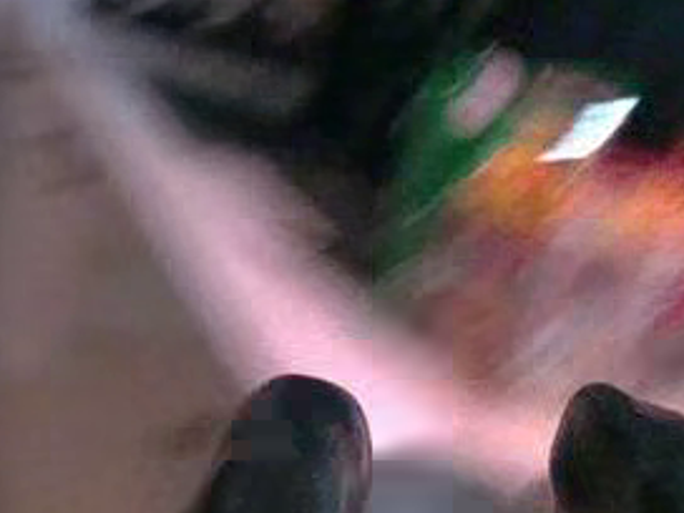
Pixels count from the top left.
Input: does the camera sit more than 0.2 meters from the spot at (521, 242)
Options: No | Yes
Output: Yes
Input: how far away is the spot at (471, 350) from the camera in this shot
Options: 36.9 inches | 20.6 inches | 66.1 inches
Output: 20.6 inches
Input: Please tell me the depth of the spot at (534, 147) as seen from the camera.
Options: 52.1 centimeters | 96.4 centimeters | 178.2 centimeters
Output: 52.1 centimeters
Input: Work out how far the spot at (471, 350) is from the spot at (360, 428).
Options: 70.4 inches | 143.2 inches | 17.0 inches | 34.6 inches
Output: 17.0 inches
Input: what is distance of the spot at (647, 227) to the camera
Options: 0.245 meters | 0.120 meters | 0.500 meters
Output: 0.500 meters
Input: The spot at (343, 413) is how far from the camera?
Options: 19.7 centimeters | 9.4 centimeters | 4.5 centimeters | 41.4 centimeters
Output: 9.4 centimeters
